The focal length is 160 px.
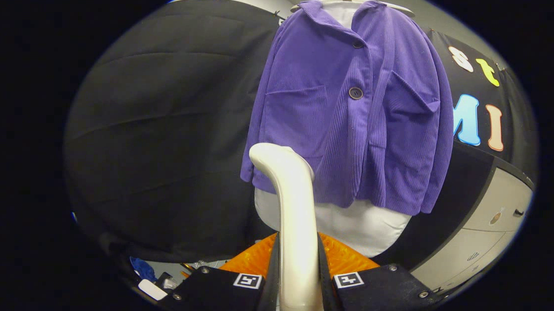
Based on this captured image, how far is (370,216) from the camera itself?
214 mm

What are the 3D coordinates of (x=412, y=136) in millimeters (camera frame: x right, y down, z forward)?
(195, -36, 177)

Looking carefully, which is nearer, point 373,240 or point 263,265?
point 263,265

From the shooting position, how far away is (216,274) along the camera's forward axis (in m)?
0.061

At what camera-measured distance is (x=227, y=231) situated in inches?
38.53

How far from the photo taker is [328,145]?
0.795 feet

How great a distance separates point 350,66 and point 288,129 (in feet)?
0.577

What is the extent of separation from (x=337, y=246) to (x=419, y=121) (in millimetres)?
227

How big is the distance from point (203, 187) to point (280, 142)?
68.3cm

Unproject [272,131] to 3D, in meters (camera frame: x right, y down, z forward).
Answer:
(-0.010, -0.057, 0.334)

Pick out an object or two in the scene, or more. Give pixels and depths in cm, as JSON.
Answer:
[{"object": "garment steamer", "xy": [295, 218], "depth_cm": 11.7}, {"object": "white shirt", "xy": [362, 223], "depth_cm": 22.3}, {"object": "purple corduroy jacket", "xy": [352, 109], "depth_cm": 20.4}]

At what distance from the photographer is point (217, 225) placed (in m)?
0.919

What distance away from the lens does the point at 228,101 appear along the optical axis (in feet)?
2.574

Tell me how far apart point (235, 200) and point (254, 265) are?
95.1cm

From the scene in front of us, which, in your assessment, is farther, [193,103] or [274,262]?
[193,103]

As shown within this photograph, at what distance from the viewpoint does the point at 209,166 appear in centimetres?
81.5

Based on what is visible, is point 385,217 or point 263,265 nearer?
point 263,265

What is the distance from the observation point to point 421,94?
0.519 ft
